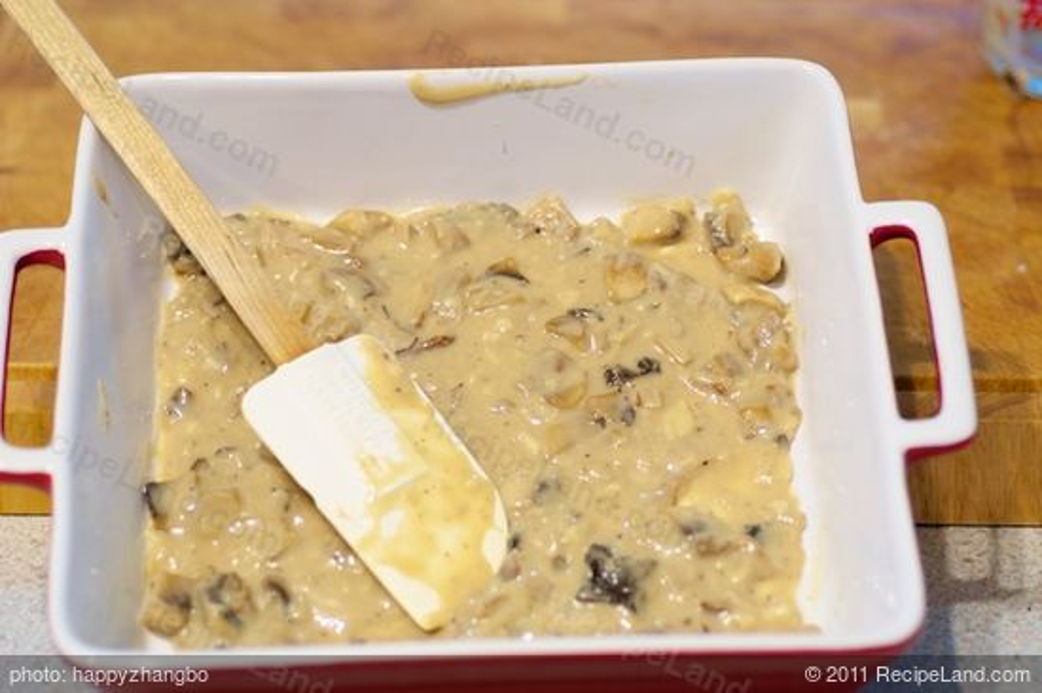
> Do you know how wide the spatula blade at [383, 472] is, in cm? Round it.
4
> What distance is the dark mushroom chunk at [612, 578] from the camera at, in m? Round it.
0.61
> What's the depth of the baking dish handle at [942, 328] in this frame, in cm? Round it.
60
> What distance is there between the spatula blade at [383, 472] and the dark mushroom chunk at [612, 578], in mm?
75
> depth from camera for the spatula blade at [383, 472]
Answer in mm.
617
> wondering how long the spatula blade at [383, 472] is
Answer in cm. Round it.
9
